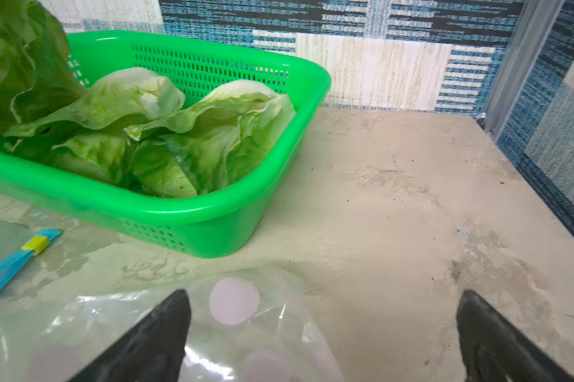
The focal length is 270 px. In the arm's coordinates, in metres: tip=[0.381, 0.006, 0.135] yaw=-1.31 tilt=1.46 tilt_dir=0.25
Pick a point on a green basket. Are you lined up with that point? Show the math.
Green basket: pixel (201, 209)
Where the gripper would land if lowered straight down: below the picture
Error right in the picture ~ -0.073 m
Error up in the picture ~ 0.068 m
Picture right, in the arm's axes = (cos(yaw), sin(yaw)) = (cos(-1.31), sin(-1.31)) = (0.258, -0.966)
Picture up, in the arm's axes = (-sin(yaw), cos(yaw)) = (0.966, 0.258)
Move = error right * picture right + error up * picture up = -0.073 * (0.258, -0.966) + 0.068 * (0.966, 0.258) = (0.047, 0.088) m
Target = tip + move = (0.381, 0.006) + (0.047, 0.088) = (0.428, 0.094) m
Length of the move = sqrt(0.047**2 + 0.088**2) = 0.100 m
Lined up (within 0.02 m)? 0.100 >= 0.02, so no
